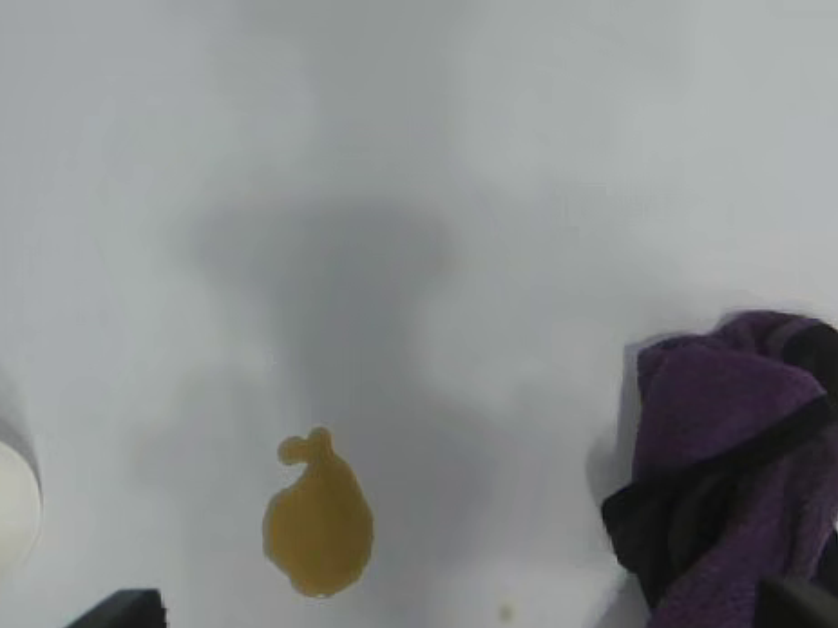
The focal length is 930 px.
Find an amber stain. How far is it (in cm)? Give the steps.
Pixel: (319, 525)
Opposite edges: (279, 446), (344, 589)
Apparent size = √((344 − 279)² + (589 − 446)²) = 157 px
True size ≈ 5.6 cm
Depth = focal length × true size ÷ apparent size = 930 × 5.6 ÷ 157 = 33.2 cm
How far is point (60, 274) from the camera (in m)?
0.37
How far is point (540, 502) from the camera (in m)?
0.30
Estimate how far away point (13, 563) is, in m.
0.36
